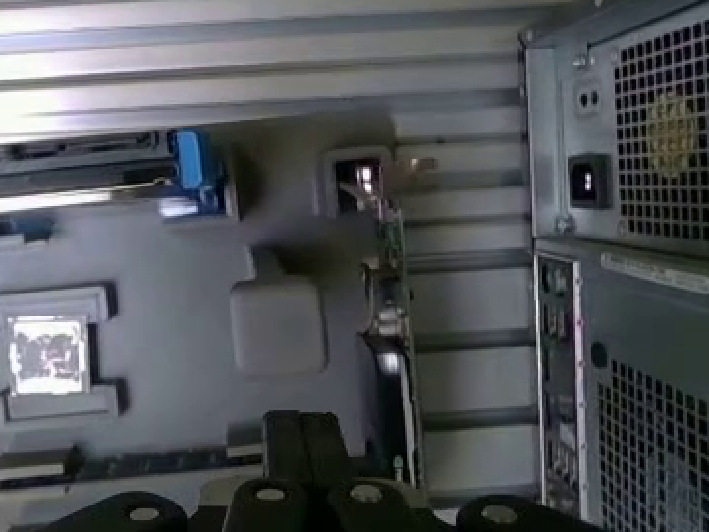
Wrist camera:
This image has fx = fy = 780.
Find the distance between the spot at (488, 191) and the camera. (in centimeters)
Roughly 39.0 cm.

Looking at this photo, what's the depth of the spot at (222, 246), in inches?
14.4 in or so.

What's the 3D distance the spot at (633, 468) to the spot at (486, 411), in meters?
Around 0.098 m.

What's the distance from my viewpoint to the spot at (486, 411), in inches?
15.8 in from the camera.

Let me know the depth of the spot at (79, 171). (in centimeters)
It's 21.5 cm away.

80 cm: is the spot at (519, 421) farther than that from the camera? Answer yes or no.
no

